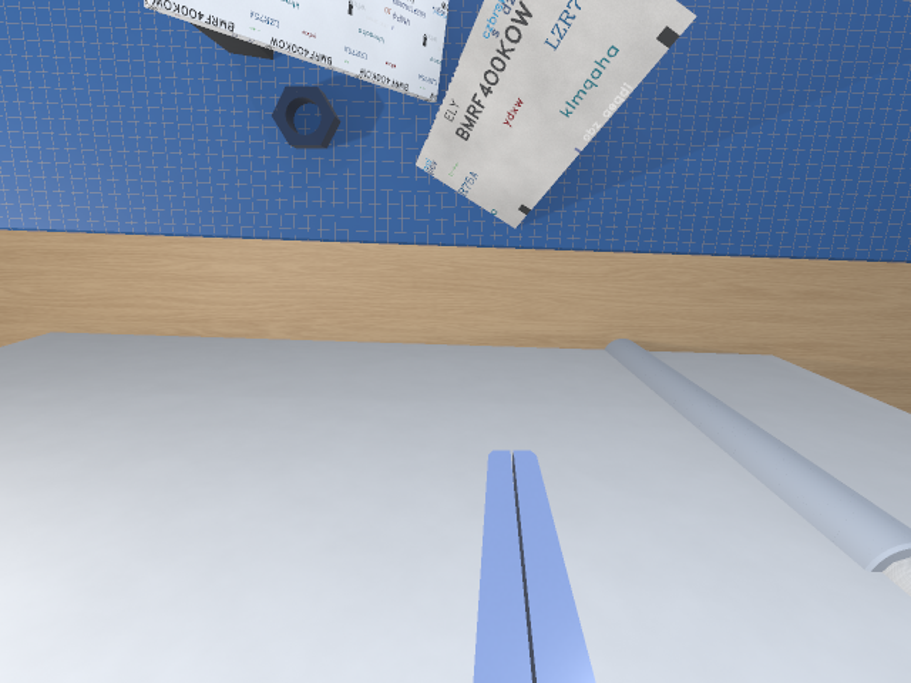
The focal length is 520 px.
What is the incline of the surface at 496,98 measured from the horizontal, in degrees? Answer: 54 degrees
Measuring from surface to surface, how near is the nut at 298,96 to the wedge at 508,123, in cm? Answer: 6 cm
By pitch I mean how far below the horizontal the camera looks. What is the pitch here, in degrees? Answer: 76 degrees
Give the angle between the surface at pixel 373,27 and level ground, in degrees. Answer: 41 degrees
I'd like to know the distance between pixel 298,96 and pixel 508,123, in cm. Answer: 15 cm
